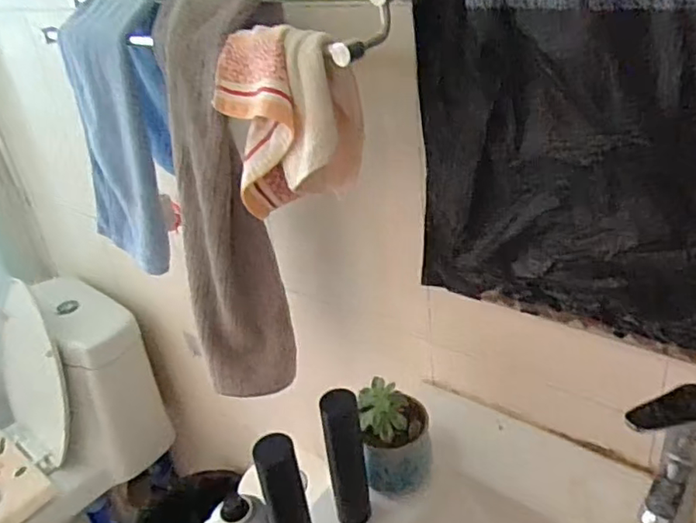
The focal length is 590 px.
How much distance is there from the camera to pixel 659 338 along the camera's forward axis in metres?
0.607

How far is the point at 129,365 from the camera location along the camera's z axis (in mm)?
1339

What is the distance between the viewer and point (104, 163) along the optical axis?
0.883m

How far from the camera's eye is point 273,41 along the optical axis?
568 millimetres

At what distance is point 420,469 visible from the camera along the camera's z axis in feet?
2.312

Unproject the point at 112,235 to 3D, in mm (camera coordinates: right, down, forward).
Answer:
(-378, -43, 969)

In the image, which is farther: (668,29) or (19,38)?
(19,38)

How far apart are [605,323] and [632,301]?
44 millimetres

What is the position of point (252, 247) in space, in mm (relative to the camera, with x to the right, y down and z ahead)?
(-124, -18, 776)

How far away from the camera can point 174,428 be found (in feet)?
4.878

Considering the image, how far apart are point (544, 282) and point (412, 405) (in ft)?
0.695

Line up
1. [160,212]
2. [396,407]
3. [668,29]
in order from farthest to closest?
1. [160,212]
2. [396,407]
3. [668,29]

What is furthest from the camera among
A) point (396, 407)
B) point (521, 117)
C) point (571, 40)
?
point (396, 407)

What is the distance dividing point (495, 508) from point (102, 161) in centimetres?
71.8

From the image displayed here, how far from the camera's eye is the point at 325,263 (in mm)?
924

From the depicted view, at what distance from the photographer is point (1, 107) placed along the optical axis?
1.469 m

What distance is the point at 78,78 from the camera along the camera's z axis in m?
0.821

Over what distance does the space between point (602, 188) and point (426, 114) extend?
0.656 feet

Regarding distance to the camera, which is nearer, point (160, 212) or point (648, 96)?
point (648, 96)

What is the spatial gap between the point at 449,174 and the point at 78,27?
1.728ft

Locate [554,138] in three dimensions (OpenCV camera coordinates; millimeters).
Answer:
(202, -120, 569)

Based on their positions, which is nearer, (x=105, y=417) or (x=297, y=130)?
(x=297, y=130)

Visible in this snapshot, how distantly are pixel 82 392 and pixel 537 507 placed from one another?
98.9cm
